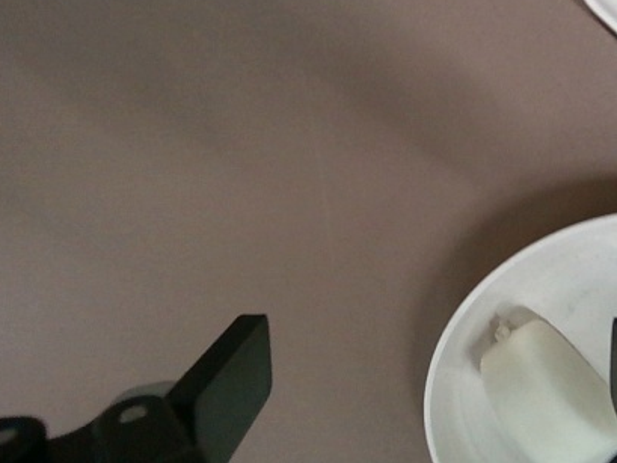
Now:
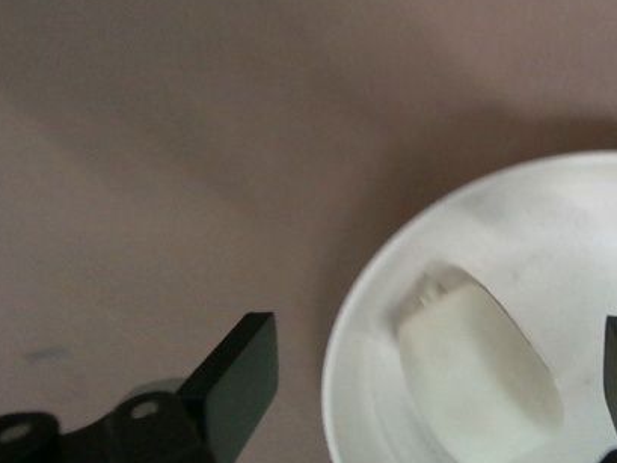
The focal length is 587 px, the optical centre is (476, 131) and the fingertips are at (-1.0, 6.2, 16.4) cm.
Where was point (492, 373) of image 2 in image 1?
[560, 390]
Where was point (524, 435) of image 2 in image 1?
[591, 440]
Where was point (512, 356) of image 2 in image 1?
[574, 376]
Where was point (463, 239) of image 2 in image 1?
[525, 283]
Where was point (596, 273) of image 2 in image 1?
out of view
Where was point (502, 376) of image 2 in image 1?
[568, 393]
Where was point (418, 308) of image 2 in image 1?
[493, 343]
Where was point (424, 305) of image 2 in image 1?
[498, 340]
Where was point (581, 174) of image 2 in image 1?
out of view
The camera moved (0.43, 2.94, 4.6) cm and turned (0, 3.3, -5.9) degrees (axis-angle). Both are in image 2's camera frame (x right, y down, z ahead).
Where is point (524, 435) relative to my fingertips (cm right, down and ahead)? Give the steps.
In image 1: (591, 440)
Lens distortion: small, but the point shifts too little to triangulate reliably
Depth ≈ 23.1 cm
Right of the camera = (x - centre x) · depth / focal length = (524 - 476) · 23.1 / 587 = 1.9 cm
Down from the camera = (y - centre y) · depth / focal length = (435 - 131) · 23.1 / 587 = 12.0 cm
From the fingertips = (right, down, depth) - fingertips = (1.9, 12.0, 23.1) - (-1.0, 6.2, 16.4) = (2.9, 5.8, 6.7) cm
Would the fingertips close on that exact spot? no
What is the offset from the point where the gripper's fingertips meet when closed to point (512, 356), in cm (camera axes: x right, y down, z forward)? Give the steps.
In image 1: (574, 376)
Lens distortion: small
With the camera's turn undone = (574, 376) rotated by (0, -3.3, 5.9) degrees = (514, 381)
Shift in y = 381 - 356 = 25 px
Pixels from centre = 381 - 131 = 250 px
Depth = (focal length · move down - pixels from centre · move ahead) / shift = (587 · 2.94 - 250 · 4.6) / 25 = (1725.78 - 1150) / 25 = 575.78 / 25 = 23.0 cm
Right of the camera = (x - centre x) · depth / focal length = (512 - 476) · 23.0 / 587 = 1.4 cm
Down from the camera = (y - centre y) · depth / focal length = (356 - 131) · 23.0 / 587 = 8.8 cm
From the fingertips = (right, down, depth) - fingertips = (1.4, 8.8, 23.0) - (-1.0, 6.2, 16.4) = (2.4, 2.6, 6.6) cm
Would the fingertips close on that exact spot? no
